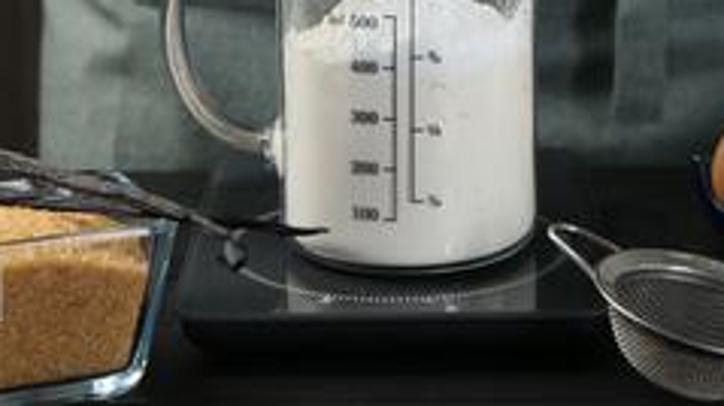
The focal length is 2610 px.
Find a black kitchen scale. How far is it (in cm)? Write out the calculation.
Pixel: (383, 298)
Endpoints: (180, 286), (586, 280)
Size in pixels = sqrt((586 - 180)^2 + (286 - 280)^2) = 406 px
Physical size ≈ 16.3 cm
Distance from the camera = focal length * physical size / size in pixels = 2610 * 16.3 / 406 = 104.8 cm
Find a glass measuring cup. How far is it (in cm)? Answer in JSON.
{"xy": [392, 65], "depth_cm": 106.0}
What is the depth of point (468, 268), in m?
1.076
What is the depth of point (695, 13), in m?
1.392
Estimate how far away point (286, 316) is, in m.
1.035
